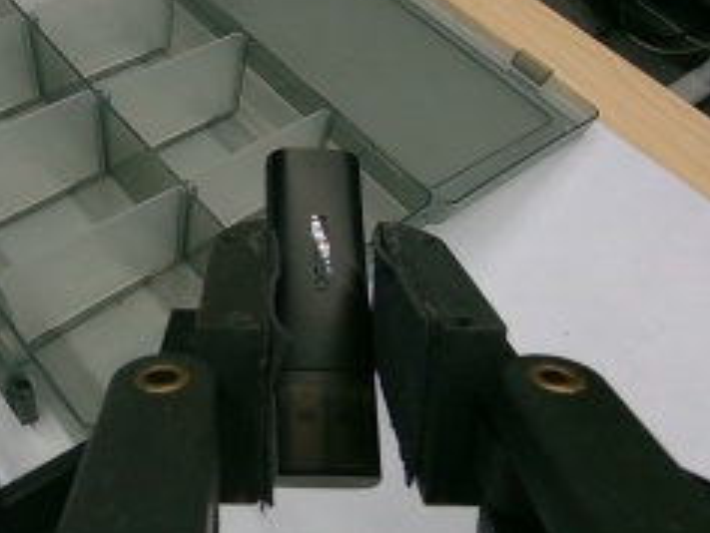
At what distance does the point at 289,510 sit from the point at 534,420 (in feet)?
0.47

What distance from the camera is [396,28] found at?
0.33 meters

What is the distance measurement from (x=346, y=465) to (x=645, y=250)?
0.786ft

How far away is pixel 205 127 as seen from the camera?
262 millimetres

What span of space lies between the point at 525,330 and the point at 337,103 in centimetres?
12.1

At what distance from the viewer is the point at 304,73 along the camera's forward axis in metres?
0.29

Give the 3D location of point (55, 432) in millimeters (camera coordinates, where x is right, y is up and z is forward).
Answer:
(-88, -49, 183)

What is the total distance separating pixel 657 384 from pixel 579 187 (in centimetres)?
9.1

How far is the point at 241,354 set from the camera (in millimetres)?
72

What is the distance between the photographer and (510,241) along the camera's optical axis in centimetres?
27.1

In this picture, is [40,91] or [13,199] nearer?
[13,199]

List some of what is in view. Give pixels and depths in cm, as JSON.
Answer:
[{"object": "black stick", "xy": [319, 315], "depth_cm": 9.0}]

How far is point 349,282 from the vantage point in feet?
0.31

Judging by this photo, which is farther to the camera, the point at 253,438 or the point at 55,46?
the point at 55,46

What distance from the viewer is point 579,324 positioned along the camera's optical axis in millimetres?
256

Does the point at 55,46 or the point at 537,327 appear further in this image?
the point at 537,327

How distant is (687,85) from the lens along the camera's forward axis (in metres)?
1.53

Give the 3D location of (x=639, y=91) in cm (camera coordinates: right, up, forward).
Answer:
(16.1, 10.1, 39.1)
